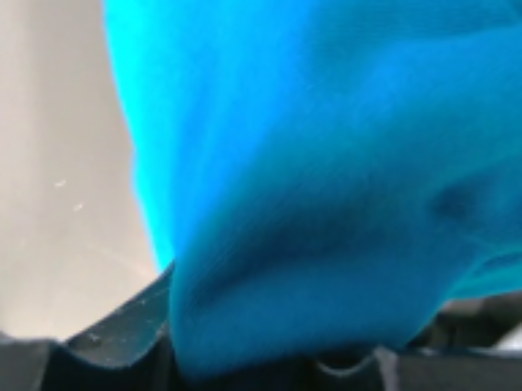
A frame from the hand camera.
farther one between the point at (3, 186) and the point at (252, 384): The point at (3, 186)
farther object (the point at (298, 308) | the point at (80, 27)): The point at (80, 27)
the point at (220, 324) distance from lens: 8 centimeters
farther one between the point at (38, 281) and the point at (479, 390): The point at (38, 281)
